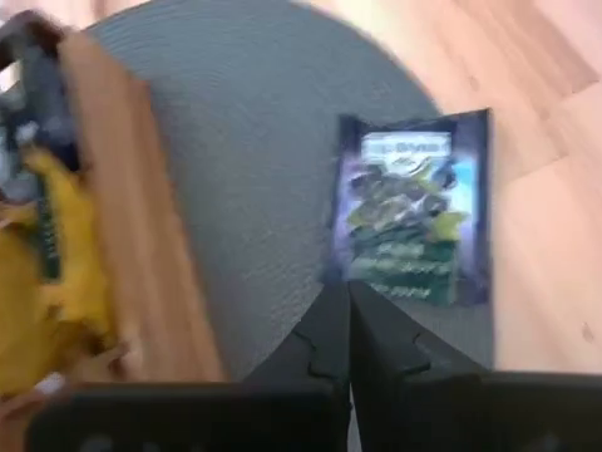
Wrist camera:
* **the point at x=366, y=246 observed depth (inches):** 7
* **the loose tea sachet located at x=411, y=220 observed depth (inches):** 6
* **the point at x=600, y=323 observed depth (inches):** 5
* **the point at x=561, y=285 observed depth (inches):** 6
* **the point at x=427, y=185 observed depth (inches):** 6
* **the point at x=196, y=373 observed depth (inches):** 6
